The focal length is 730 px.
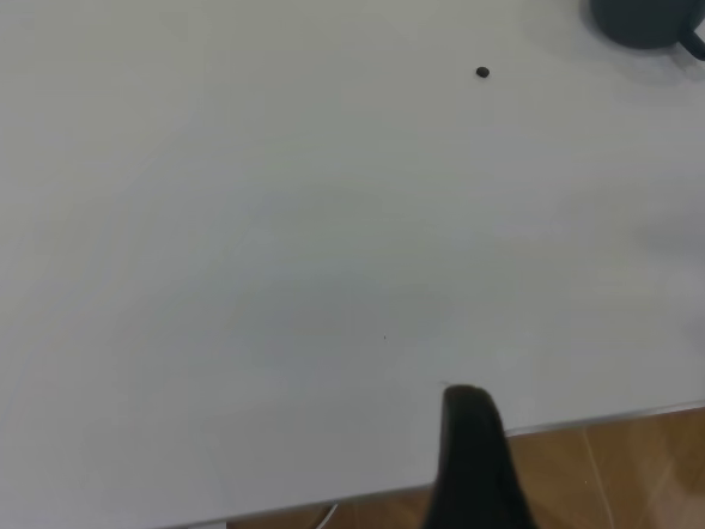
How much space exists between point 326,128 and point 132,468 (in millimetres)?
262

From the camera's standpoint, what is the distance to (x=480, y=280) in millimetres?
473

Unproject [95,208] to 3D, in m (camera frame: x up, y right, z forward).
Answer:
(0.038, -0.175, 0.501)

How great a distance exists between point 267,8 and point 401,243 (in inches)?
9.12

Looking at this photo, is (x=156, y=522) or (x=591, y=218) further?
(x=591, y=218)

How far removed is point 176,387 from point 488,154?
0.262 meters

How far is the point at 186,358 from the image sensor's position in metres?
0.453

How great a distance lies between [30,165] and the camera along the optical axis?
51.8 centimetres

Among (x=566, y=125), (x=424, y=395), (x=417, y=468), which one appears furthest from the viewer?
(x=566, y=125)

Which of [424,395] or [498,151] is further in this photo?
[498,151]

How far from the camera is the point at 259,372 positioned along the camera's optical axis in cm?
44.8

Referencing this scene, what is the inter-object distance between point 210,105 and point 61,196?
0.122 meters

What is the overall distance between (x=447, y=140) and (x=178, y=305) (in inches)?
8.59

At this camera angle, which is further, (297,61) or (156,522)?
(297,61)

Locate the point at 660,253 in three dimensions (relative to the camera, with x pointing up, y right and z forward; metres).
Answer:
(0.007, 0.199, 0.479)

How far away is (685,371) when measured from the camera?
0.444m

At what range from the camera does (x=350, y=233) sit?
49.0 cm

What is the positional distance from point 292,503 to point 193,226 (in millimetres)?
194

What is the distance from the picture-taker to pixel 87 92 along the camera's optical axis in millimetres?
546

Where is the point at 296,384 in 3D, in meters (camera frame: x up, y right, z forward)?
(-0.073, -0.034, 0.444)

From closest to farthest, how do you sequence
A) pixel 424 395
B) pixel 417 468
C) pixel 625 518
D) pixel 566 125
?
pixel 417 468, pixel 424 395, pixel 566 125, pixel 625 518

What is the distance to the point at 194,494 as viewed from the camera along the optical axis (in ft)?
1.370

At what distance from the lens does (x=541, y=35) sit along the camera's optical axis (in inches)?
22.13
